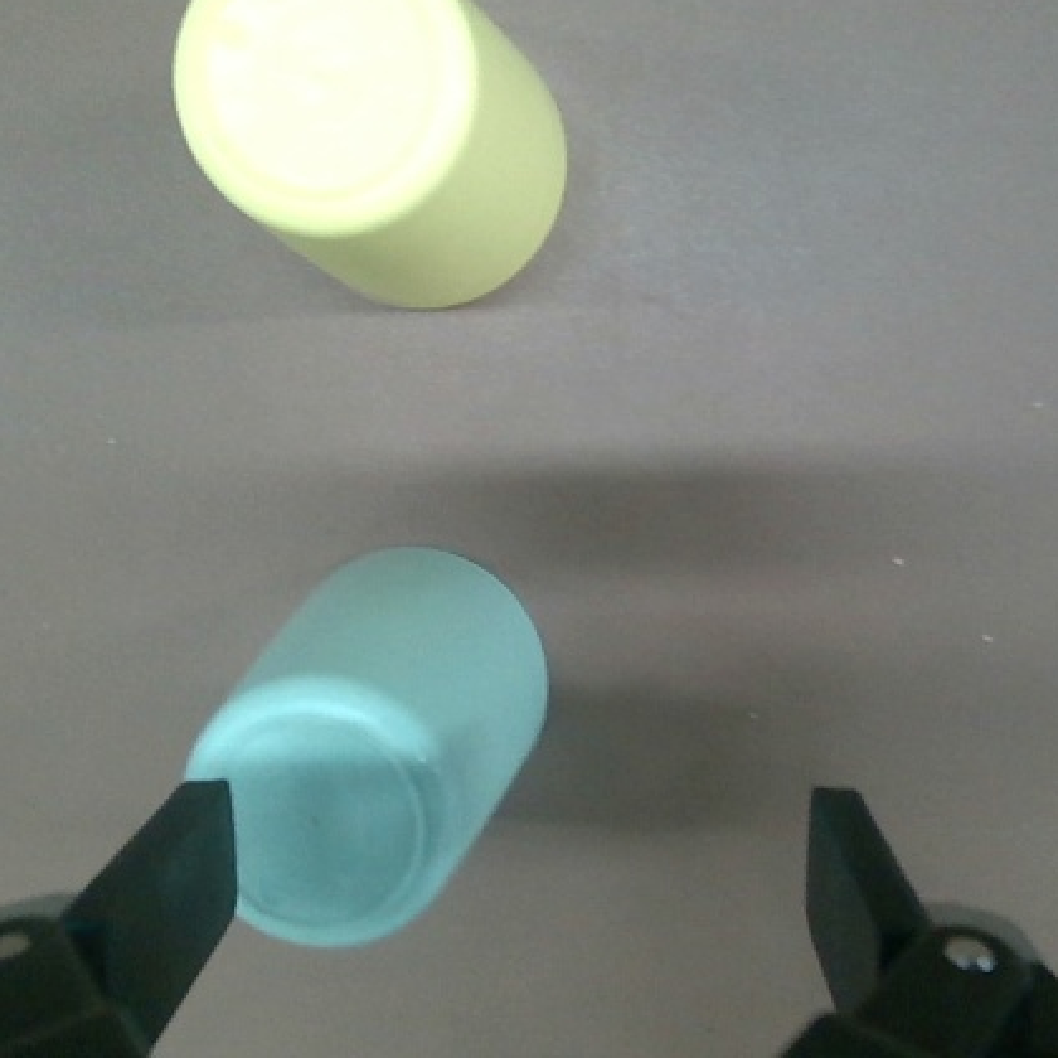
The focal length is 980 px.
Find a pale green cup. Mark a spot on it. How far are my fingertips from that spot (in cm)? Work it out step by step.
Where the fingertips would meet: at (531, 812), depth ≈ 16.4 cm
Pale green cup: at (376, 767), depth ≈ 18.4 cm
Forward = object depth - fingertip depth = 18.4 - 16.4 = 2.0 cm
Right of the fingertips ≈ -3.1 cm
Down from the fingertips ≈ -0.1 cm
Distance = sqrt(forward^2 + right^2 + down^2) = sqrt(2.0^2 + (-3.1)^2 + (-0.1)^2) = 3.7 cm
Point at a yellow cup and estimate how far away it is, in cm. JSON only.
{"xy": [366, 109], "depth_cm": 17.4}
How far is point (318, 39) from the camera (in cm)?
17.3
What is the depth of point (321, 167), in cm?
17.6
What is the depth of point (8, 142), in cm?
25.9
